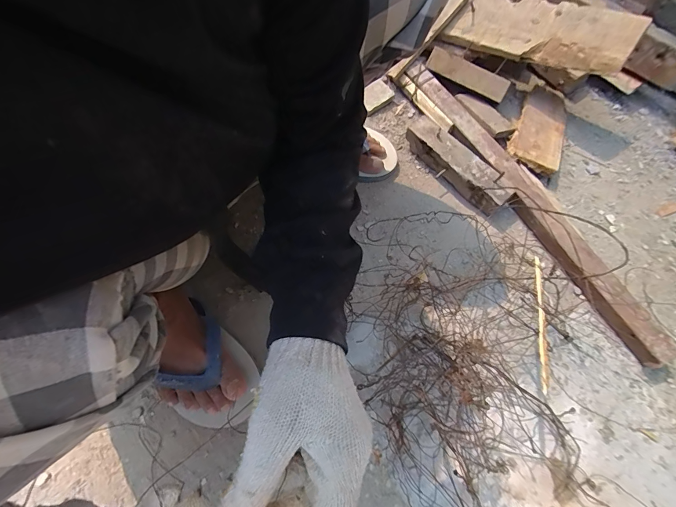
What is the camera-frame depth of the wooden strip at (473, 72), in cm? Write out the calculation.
Opposite edges: (429, 55), (506, 93)
True size parallel to the image plane ~ 15.9 cm
Size in pixels = sqrt((506 - 429)**2 + (93 - 55)**2) = 86 px
Focal length ~ 350 px
Depth = focal length * true size / size in pixels = 350 * 15.9 / 86 = 64.7 cm
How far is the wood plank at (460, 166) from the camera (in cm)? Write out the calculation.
Opposite edges: (407, 126), (504, 204)
True size parallel to the image plane ~ 20.6 cm
Size in pixels = sqrt((504 - 407)**2 + (204 - 126)**2) = 124 px
Depth = focal length * true size / size in pixels = 350 * 20.6 / 124 = 58.1 cm
